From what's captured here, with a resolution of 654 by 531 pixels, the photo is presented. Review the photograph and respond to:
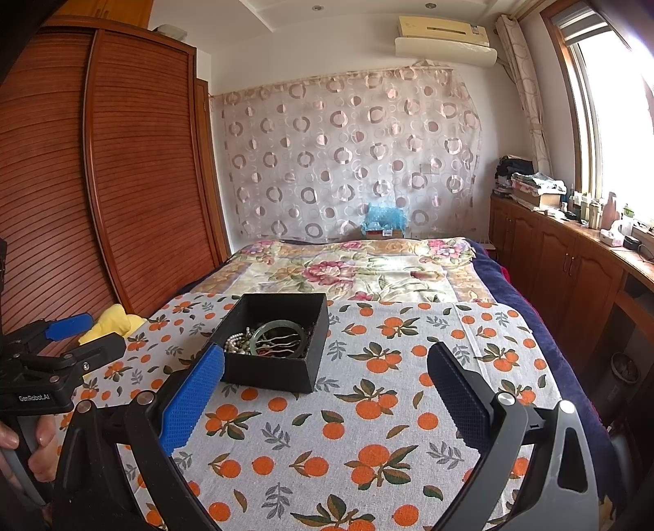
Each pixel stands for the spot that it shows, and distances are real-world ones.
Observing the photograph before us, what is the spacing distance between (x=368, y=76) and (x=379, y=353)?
2161mm

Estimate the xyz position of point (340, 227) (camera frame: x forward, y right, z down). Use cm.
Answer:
(219.1, 13.1, -42.5)

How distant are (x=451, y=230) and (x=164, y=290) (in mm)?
2129

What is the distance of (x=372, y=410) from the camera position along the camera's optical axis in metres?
0.228

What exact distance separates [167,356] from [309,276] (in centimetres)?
89.7

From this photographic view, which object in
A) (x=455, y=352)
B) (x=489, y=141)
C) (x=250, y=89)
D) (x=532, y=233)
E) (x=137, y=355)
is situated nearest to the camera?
(x=455, y=352)

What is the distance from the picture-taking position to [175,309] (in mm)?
455

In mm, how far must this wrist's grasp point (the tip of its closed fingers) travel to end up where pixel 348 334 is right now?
221

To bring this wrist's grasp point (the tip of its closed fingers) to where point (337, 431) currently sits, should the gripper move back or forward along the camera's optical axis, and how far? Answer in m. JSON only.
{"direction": "forward", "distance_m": 0.081}

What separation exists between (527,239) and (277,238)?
2100 millimetres

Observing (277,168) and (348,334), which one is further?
(277,168)

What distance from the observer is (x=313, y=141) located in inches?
74.69

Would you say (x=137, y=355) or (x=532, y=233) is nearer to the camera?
(x=137, y=355)

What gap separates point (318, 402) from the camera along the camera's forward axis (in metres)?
0.246

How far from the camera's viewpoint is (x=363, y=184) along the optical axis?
2012mm

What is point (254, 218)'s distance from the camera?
2.286 meters

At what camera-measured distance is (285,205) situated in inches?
86.05

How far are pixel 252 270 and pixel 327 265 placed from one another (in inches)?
15.37

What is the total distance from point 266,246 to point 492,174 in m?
1.936

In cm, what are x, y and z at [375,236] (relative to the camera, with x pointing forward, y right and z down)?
(192.9, 38.8, -30.7)

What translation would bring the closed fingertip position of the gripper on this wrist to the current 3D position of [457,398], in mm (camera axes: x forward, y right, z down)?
(-55, 47, 8)

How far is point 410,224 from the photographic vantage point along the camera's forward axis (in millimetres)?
2047

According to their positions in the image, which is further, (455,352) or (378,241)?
(378,241)

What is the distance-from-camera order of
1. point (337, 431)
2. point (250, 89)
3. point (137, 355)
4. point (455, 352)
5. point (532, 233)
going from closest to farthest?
1. point (337, 431)
2. point (455, 352)
3. point (137, 355)
4. point (532, 233)
5. point (250, 89)

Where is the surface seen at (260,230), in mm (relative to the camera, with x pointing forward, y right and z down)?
(2327, -618, -430)

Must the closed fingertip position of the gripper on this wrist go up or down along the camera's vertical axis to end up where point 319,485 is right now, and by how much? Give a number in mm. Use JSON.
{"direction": "down", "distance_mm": 143}

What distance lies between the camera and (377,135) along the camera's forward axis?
5.887 ft
